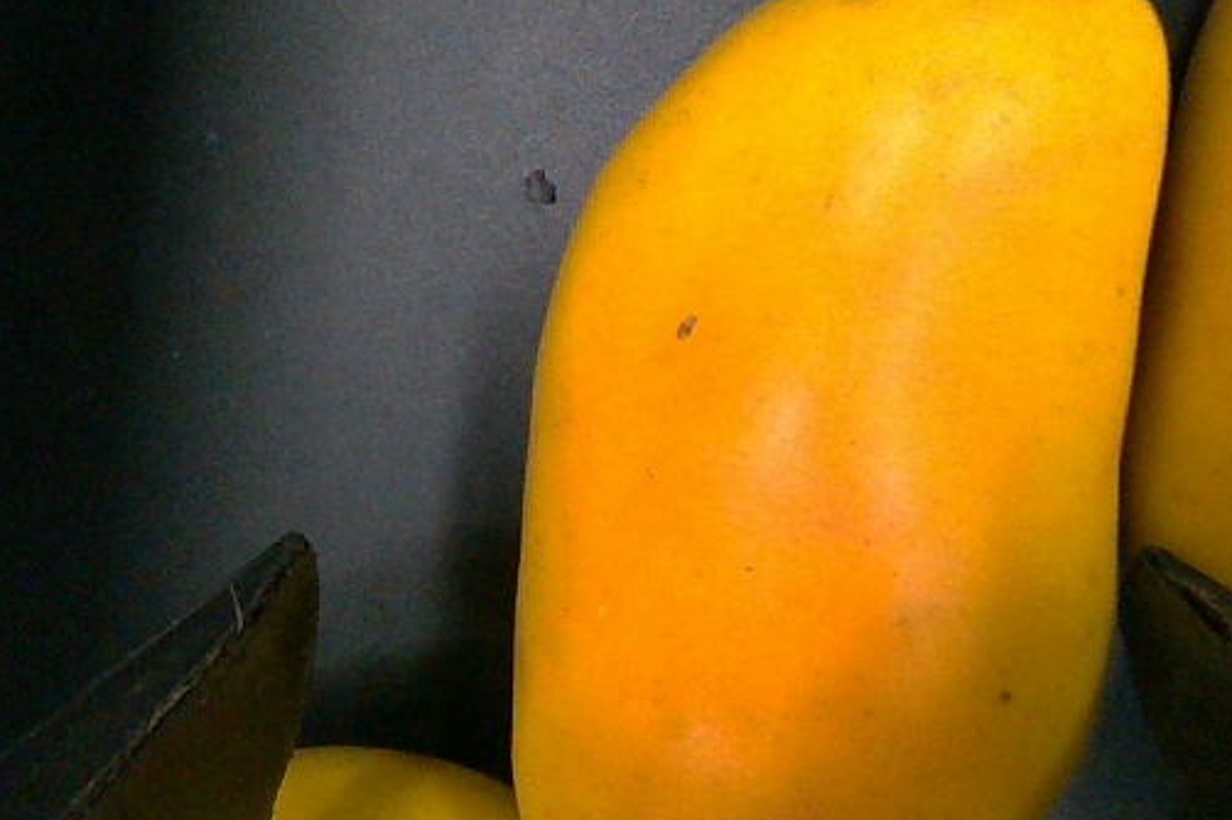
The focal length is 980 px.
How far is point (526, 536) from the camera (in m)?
0.099
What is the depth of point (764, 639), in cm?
8.1
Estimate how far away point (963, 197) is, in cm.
7.9
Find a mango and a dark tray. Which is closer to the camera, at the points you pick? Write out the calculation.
Mango: at (838, 251), depth ≈ 7.9 cm
Dark tray: at (222, 126), depth ≈ 13.8 cm
Compare the depths: 7.9 < 13.8
Closer to the camera: mango
